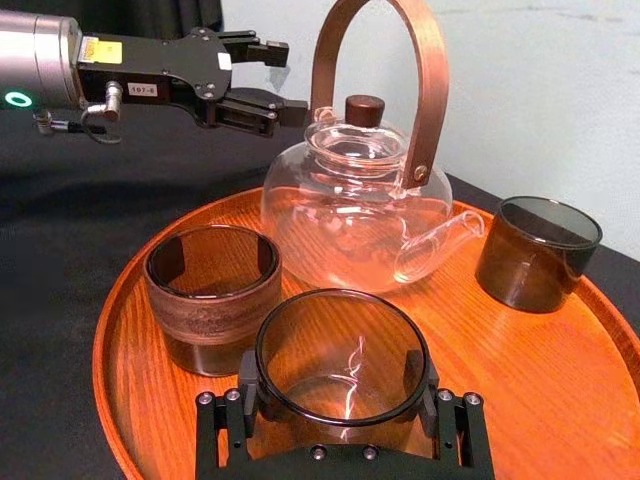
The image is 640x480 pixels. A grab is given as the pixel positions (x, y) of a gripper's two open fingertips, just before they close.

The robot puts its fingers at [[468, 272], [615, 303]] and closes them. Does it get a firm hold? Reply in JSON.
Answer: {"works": false, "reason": "slips"}

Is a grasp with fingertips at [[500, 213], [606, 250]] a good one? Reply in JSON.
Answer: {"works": false, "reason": "slips"}

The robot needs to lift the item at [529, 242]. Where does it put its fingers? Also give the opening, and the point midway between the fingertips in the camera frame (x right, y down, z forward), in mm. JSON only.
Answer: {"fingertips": [[474, 231], [602, 275]], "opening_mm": 88, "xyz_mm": [154, 4, 285]}

